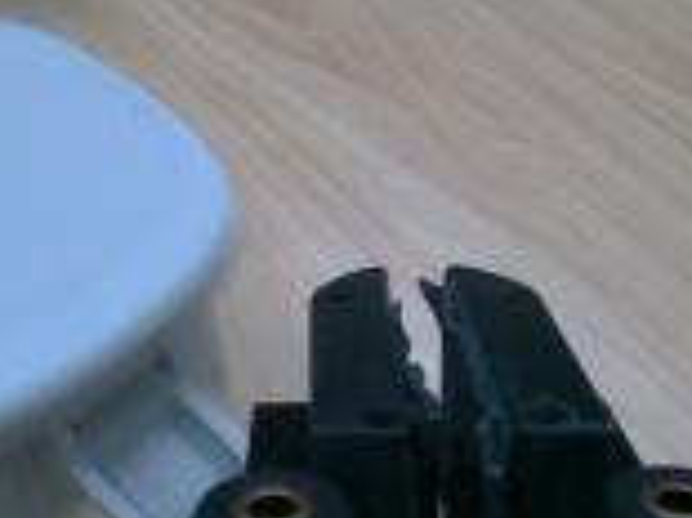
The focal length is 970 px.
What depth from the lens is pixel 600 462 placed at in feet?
0.25

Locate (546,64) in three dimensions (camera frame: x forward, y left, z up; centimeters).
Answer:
(35.9, -7.4, 7.1)

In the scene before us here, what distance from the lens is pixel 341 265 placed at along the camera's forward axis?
29.0cm

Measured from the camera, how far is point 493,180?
316 millimetres

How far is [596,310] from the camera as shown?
10.96 inches

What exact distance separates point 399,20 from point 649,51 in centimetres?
9.5

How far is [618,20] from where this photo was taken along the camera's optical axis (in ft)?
1.25

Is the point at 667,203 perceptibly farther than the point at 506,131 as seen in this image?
No

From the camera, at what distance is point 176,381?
0.499 ft

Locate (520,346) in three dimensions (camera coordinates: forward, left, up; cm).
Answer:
(9.1, -1.6, -0.8)

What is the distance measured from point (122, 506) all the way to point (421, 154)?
20.9 cm

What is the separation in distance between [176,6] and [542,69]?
0.15m

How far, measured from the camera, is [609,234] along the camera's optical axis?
0.982 ft

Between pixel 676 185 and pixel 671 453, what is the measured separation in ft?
0.34

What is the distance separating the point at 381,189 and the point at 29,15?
0.17 m

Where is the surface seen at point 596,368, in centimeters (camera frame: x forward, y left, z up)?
(26.4, -6.8, -3.0)

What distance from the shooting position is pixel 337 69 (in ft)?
1.18

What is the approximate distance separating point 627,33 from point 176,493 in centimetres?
29.4

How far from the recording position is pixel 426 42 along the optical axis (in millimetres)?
368
